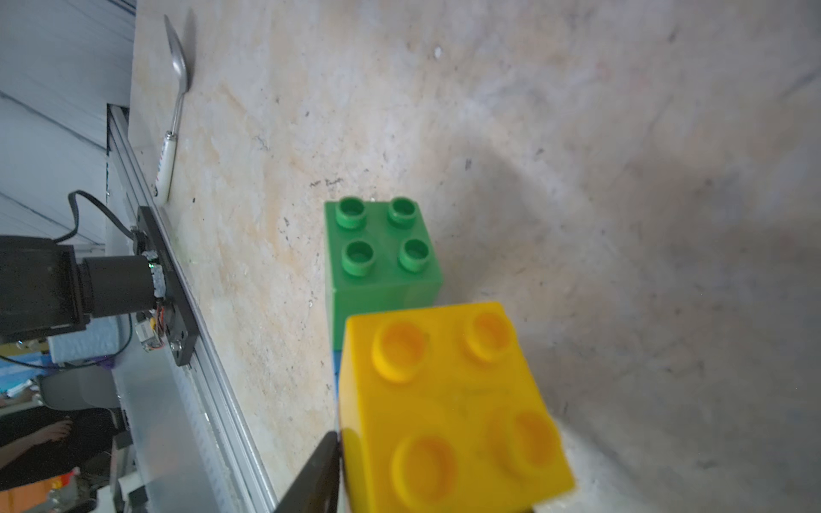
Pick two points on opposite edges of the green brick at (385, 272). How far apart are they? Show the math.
Real size ≈ 3.4 cm
Opposite edges: (326, 273), (441, 272)
Apparent size = √((441 - 326)² + (273 - 272)²) = 115 px
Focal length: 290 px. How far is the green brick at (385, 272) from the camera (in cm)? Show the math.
Depth = focal length × real size / apparent size = 290 × 3.4 / 115 = 8.6 cm
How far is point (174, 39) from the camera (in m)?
0.295
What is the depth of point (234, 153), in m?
0.248
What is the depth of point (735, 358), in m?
0.108
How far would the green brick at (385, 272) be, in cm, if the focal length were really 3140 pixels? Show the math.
Depth = focal length × real size / apparent size = 3140 × 3.4 / 115 = 92.8 cm
